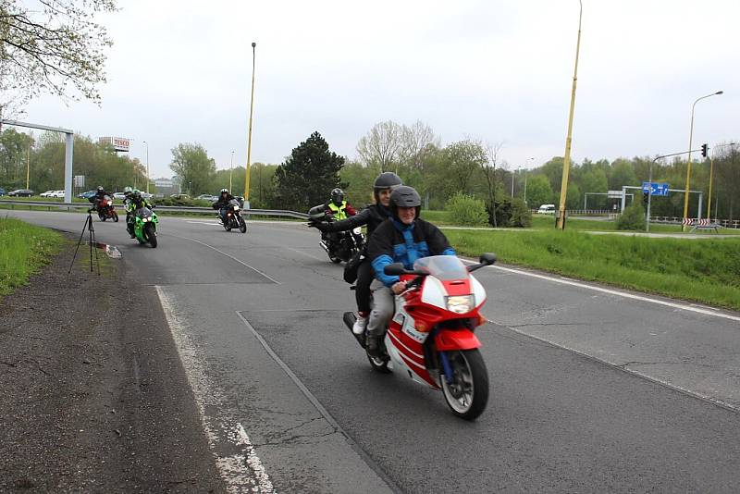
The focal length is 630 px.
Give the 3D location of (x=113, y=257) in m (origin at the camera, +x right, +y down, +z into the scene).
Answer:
(-5.97, 0.25, 14.73)

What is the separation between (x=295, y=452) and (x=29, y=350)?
350cm

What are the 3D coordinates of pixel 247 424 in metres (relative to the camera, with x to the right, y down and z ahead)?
(-0.88, 1.27, 4.53)

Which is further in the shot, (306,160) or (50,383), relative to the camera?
(306,160)

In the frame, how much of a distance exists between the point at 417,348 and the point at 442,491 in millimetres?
1434

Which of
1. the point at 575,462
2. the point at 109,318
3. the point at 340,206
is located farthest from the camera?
the point at 340,206

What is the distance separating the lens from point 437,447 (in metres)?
4.14

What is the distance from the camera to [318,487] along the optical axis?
3539mm

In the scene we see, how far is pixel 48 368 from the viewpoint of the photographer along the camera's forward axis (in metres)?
5.57

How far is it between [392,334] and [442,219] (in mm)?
48480

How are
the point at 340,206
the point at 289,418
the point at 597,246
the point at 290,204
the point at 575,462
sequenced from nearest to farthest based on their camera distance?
the point at 575,462 < the point at 289,418 < the point at 340,206 < the point at 597,246 < the point at 290,204

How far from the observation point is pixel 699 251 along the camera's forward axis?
103ft

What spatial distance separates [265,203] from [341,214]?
122 ft

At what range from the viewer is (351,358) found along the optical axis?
6.42 meters

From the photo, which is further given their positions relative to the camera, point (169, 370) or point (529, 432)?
point (169, 370)

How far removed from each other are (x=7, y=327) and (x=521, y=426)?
18.5 feet

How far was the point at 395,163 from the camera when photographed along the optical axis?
76.8m

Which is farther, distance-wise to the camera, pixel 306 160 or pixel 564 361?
pixel 306 160

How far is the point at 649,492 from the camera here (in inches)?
138

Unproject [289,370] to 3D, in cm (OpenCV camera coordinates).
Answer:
(-75, 116, 594)

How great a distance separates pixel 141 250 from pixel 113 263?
2909mm

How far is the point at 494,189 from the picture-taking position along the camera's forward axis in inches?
2411

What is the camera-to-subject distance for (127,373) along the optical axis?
561 centimetres
